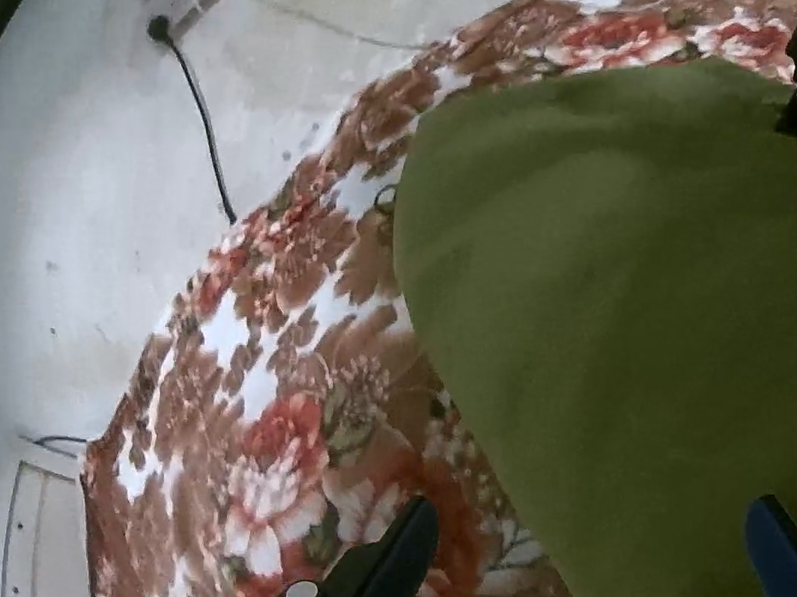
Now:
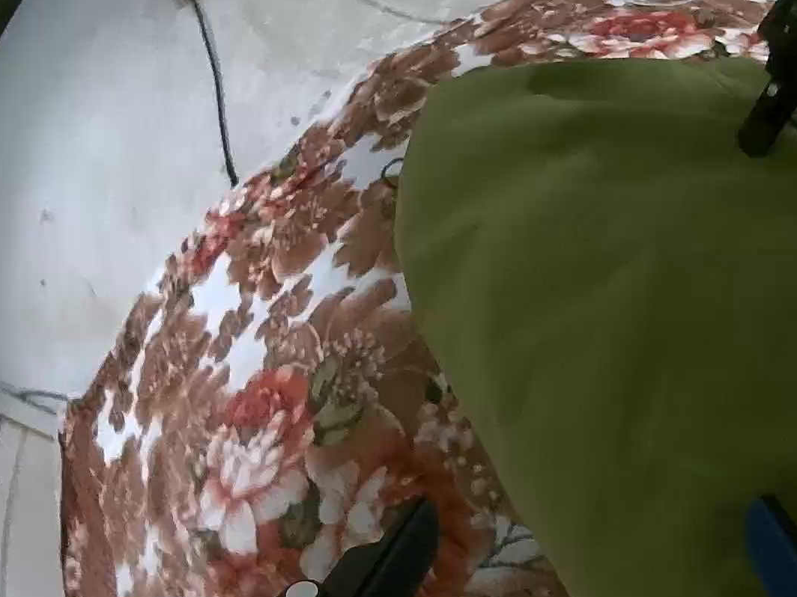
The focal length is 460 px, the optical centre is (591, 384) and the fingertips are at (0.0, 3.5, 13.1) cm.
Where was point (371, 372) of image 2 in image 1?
[378, 395]
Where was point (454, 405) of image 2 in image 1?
[457, 419]
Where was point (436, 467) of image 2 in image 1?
[444, 479]
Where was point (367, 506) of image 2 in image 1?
[383, 520]
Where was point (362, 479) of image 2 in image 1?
[377, 495]
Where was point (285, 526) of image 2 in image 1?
[307, 546]
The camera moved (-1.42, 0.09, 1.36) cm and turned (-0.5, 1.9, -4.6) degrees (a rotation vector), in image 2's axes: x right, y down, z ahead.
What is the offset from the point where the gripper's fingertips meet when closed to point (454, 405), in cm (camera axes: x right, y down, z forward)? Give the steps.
Match in image 1: (457, 419)
Lens distortion: small
Without the rotation = (457, 419) rotated by (0.5, -1.9, 4.6) degrees = (438, 404)
Disparity in x = 438 - 454 = -16 px
Pixels from centre = 438 - 591 = -153 px
Depth = (focal length * move right - pixels from centre * move ahead) / disparity = (460 * (-1.42) - (-153) * 1.36) / (-16) = (-653.2 - (-208.08)) / (-16) = -445.12 / (-16) = 27.8 cm
Right of the camera ≈ -8.6 cm
Down from the camera ≈ 1.3 cm
From the fingertips = (right, down, depth) - fingertips = (-8.6, 1.3, 27.8) - (0.0, 3.5, 13.1) = (-8.6, -2.2, 14.7) cm
Would closing now pinch that exact spot? no
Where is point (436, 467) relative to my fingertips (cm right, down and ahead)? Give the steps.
Match in image 1: (444, 479)
Lens distortion: small
Without the rotation = (444, 479) rotated by (0.5, -1.9, 4.6) degrees = (420, 463)
Disparity in x = 420 - 436 = -16 px
Pixels from centre = 420 - 591 = -171 px
Depth = (focal length * move right - pixels from centre * move ahead) / disparity = (460 * (-1.42) - (-171) * 1.36) / (-16) = (-653.2 - (-232.56)) / (-16) = -420.64 / (-16) = 26.3 cm
Right of the camera ≈ -9.3 cm
Down from the camera ≈ 5.0 cm
From the fingertips = (right, down, depth) - fingertips = (-9.3, 5.0, 26.3) - (0.0, 3.5, 13.1) = (-9.3, 1.5, 13.2) cm
Would closing now pinch that exact spot? no
